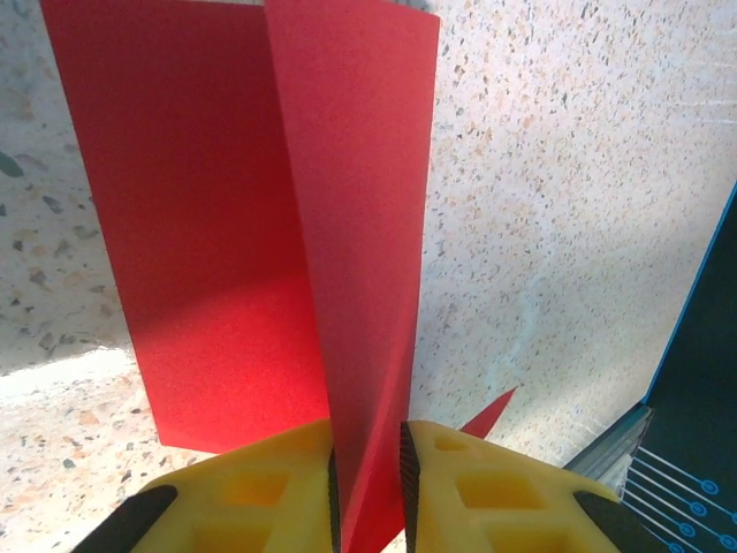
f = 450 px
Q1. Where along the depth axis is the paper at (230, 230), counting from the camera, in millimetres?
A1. about 104 millimetres

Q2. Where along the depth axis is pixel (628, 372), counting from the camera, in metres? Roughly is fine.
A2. about 0.44 metres

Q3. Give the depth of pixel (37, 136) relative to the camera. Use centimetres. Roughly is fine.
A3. about 8 centimetres

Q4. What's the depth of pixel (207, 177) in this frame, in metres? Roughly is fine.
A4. about 0.10 metres

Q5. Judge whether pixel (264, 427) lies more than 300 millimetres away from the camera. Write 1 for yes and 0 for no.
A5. 0

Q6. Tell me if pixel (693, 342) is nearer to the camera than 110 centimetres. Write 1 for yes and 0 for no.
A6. 1

